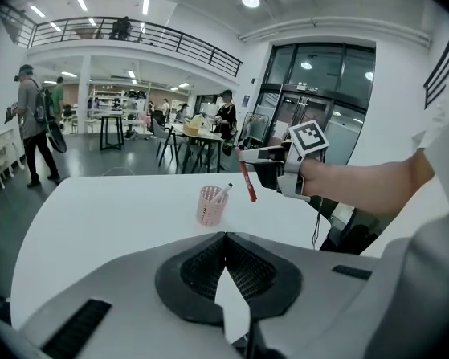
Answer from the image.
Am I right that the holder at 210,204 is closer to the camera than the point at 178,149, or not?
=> yes
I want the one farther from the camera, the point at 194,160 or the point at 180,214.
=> the point at 194,160
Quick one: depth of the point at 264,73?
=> ~359 cm
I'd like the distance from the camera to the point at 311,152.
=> ~20 cm
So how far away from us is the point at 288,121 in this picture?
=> ~333 cm
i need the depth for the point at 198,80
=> ~410 cm
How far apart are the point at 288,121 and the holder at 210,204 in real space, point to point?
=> ~410 cm
